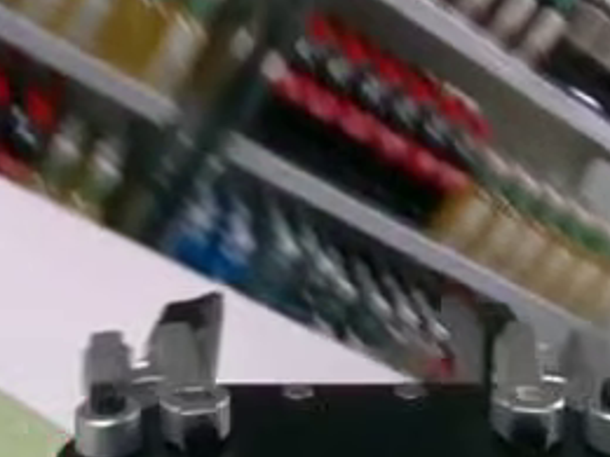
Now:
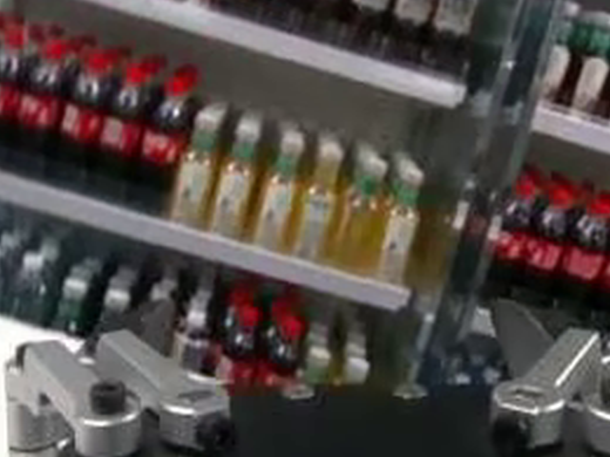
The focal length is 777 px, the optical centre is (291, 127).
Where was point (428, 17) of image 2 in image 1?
out of view
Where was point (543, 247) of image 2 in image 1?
[322, 96]
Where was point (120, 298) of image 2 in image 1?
out of view
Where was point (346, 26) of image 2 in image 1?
out of view
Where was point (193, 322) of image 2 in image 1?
out of view
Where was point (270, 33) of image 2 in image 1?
out of view
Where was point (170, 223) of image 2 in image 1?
out of view
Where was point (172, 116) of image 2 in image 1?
out of view
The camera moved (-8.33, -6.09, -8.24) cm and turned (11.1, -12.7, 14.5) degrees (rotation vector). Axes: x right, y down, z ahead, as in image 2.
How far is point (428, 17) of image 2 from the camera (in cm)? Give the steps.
Match in image 1: out of view, so can't triangulate
Estimated depth ~ 135.5 cm
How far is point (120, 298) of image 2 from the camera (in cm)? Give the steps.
Match in image 1: out of view, so can't triangulate
Estimated depth ~ 132.8 cm
